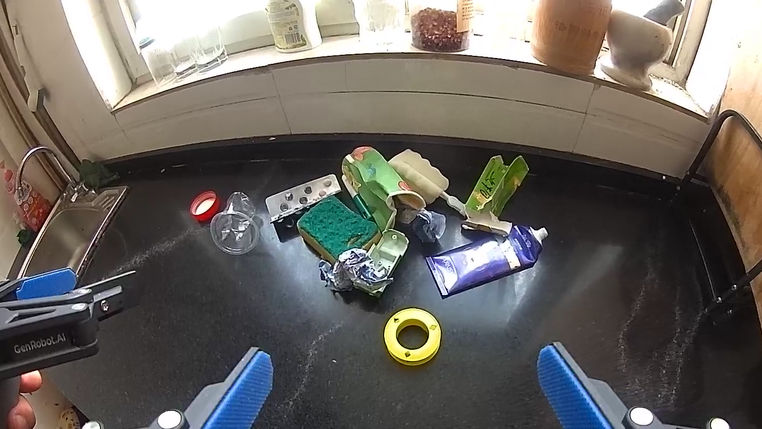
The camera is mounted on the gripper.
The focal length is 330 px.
If my eyes are on the tube and I'm where the camera is, should I glance left or right to spot the soap bottle @ <290, 7>?
left
For the soap bottle @ <290, 7> to have a smaller x coordinate than the tube, which way must the x-axis increase across the image: left or right?
right
